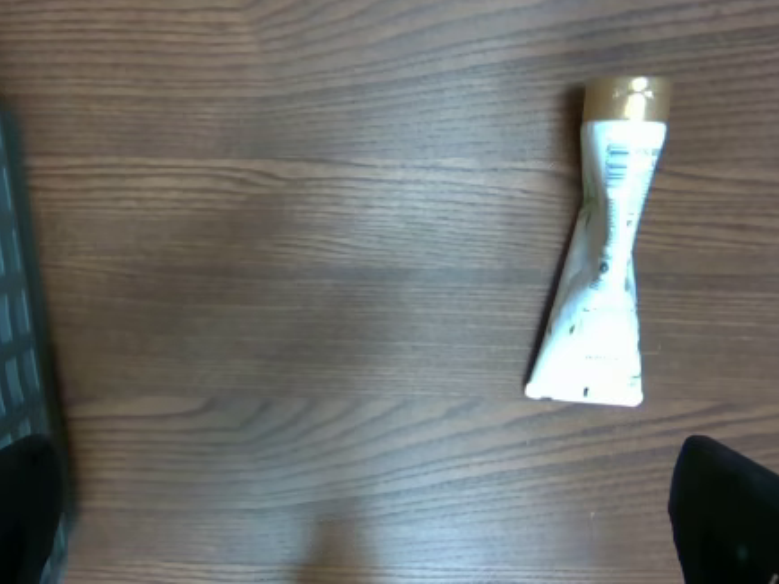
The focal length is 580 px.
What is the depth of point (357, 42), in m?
0.382
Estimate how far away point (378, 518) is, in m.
0.409
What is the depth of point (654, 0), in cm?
38.0
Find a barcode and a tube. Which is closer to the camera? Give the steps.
Barcode: pixel (615, 153), depth ≈ 33.4 cm
Tube: pixel (588, 368), depth ≈ 37.5 cm
Depths: 33.4 < 37.5
Closer to the camera: barcode
